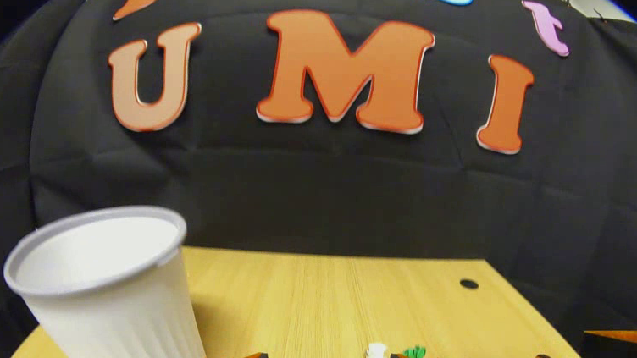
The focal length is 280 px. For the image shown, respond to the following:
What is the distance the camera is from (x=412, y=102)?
543 millimetres

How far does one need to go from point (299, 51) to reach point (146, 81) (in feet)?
1.18

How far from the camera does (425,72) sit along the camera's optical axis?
0.52 metres

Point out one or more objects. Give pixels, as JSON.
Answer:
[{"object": "white ribbed cup", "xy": [104, 297]}, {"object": "white scrap", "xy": [374, 353]}, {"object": "wooden desktop", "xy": [312, 297]}]

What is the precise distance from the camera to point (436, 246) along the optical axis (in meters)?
0.68

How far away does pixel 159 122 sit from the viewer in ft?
1.81

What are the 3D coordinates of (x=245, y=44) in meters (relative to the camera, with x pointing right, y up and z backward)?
(-0.153, 0.335, -0.499)

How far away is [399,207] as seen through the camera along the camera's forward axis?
2.081 feet

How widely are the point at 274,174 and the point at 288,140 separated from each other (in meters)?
0.10

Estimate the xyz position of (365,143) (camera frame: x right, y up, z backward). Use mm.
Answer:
(99, 89, -574)

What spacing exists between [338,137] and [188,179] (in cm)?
36.5

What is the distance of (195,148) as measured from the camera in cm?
57.9

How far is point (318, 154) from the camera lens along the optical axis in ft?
1.92

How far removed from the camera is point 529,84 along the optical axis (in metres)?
0.51

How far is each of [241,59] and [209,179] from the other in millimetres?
316
